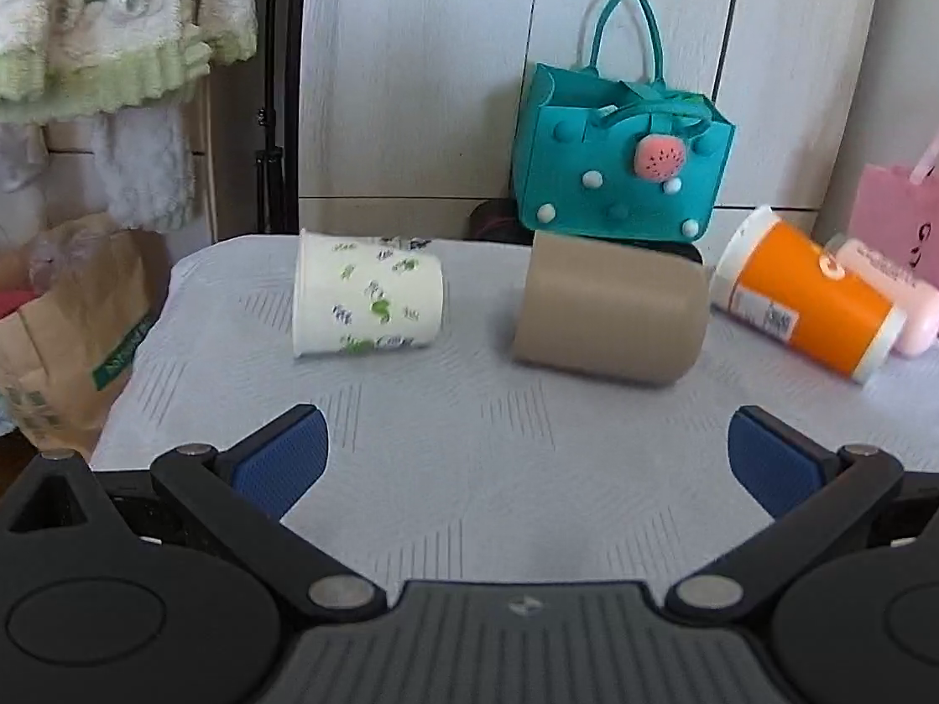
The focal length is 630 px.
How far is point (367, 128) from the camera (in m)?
0.93
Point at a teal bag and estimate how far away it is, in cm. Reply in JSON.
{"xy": [619, 167], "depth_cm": 83.8}
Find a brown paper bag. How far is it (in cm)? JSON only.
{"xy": [65, 326], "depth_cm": 72.4}
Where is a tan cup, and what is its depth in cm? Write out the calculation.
Position in the image: (611, 310)
Edges: (523, 294), (707, 321)
Span in the image = sqrt((707 - 523)^2 + (321 - 294)^2) = 186 px
Real span: about 10.4 cm
Distance from the camera = focal length * real span / span in the image = 630 * 10.4 / 186 = 35.2 cm
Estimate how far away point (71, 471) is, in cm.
7.4
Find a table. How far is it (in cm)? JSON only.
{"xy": [514, 486], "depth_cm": 28.0}
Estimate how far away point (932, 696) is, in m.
0.04
